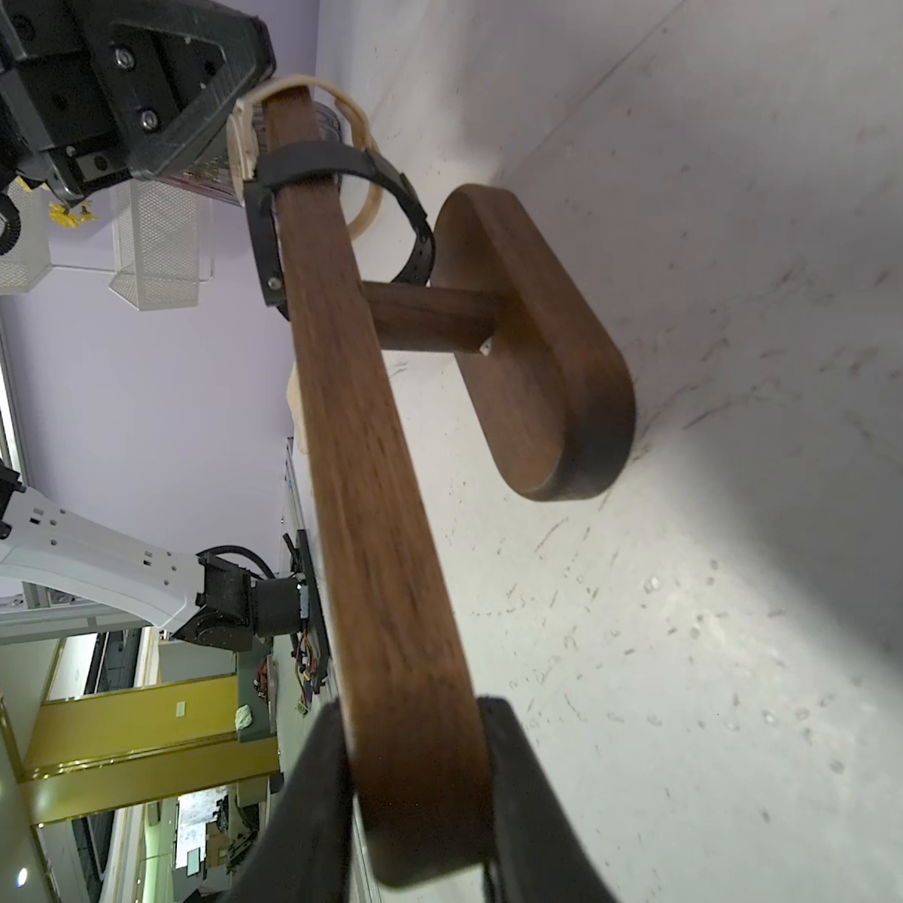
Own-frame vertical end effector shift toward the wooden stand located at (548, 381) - up
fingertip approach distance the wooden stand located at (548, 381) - 7.0 centimetres
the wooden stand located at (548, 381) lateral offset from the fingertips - right by 3.7 centimetres
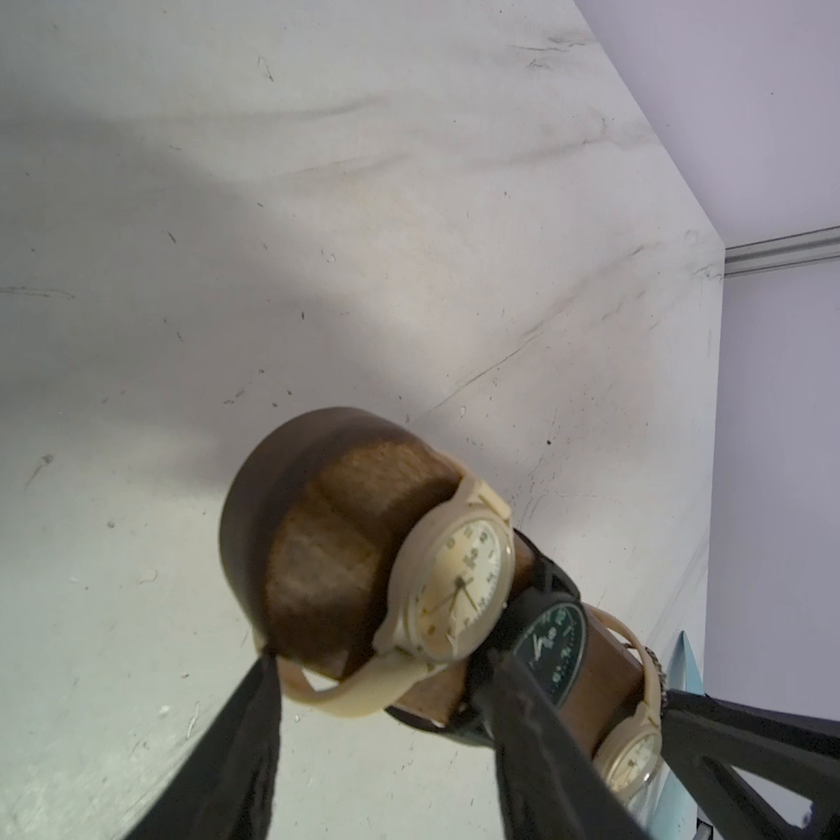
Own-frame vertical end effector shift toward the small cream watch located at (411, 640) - up
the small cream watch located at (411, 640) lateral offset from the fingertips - right by 0.3 centimetres
